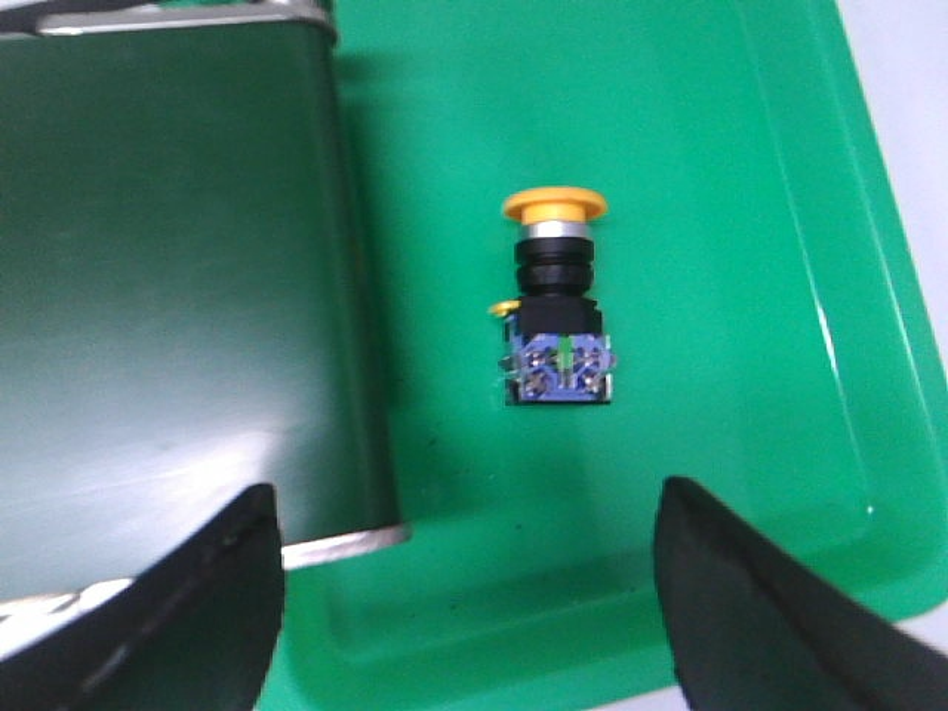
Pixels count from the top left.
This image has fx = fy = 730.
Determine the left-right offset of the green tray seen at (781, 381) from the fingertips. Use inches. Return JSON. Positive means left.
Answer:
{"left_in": -4.9}
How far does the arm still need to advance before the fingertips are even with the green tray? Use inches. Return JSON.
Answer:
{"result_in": 7.1}
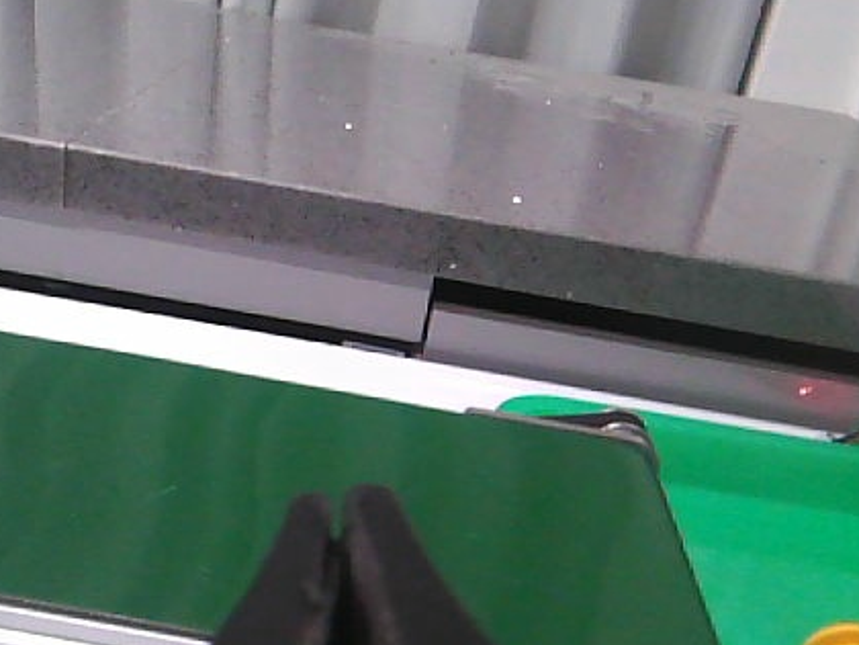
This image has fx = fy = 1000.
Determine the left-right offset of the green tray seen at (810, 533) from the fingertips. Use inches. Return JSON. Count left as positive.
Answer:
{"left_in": -8.9}
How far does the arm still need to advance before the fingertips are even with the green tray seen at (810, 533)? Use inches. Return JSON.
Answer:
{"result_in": 12.9}
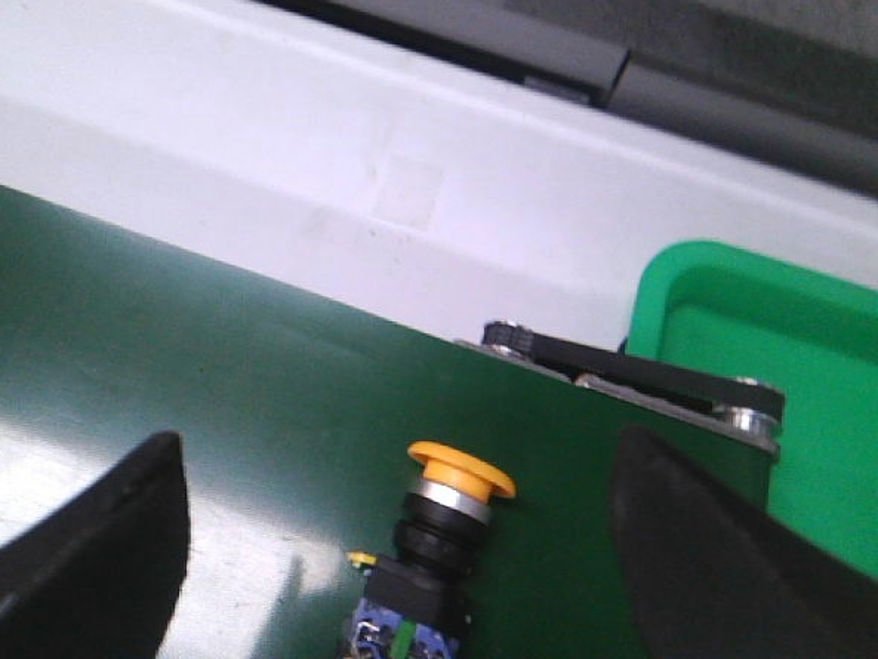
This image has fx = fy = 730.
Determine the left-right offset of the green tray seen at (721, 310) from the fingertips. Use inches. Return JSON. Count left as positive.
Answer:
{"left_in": -6.2}
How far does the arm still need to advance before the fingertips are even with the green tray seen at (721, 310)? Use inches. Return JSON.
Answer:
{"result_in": 9.6}
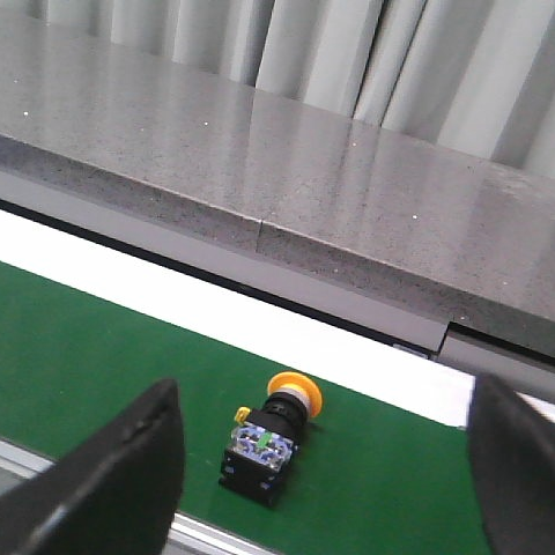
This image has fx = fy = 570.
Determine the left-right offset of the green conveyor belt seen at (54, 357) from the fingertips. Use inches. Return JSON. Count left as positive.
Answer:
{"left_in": 7.4}
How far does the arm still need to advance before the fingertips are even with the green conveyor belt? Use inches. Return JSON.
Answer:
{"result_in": 9.5}
